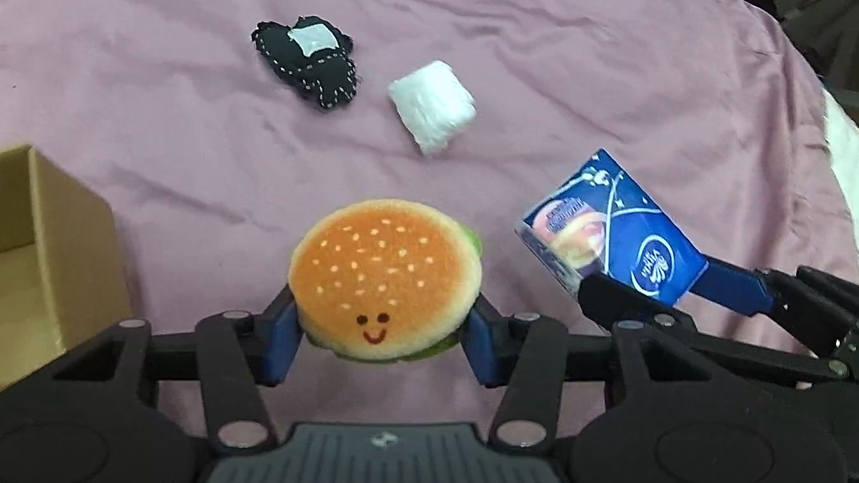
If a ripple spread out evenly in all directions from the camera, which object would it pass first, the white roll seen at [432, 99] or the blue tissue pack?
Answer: The blue tissue pack
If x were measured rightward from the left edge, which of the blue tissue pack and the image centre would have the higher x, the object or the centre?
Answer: The object
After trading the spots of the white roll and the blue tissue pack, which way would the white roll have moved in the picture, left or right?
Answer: Right
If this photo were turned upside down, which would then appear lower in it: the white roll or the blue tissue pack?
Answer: The white roll
